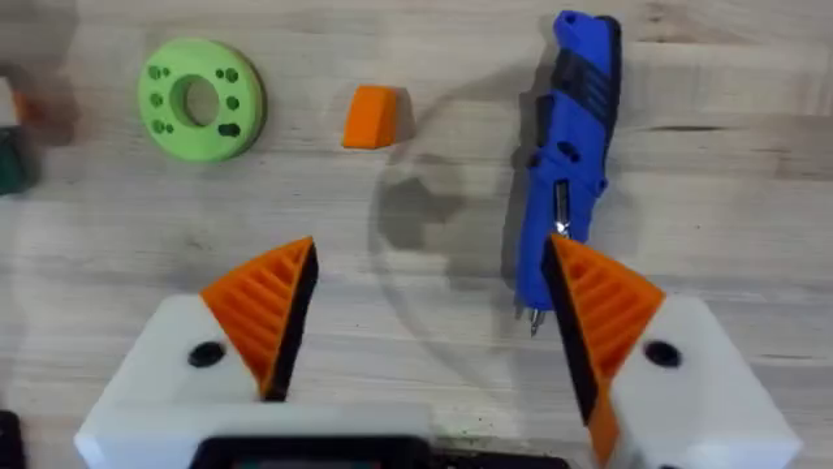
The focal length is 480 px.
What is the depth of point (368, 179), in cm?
36.8
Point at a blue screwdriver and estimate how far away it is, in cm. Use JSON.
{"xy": [579, 104], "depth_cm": 31.0}
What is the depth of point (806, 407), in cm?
37.9
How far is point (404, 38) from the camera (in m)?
0.346
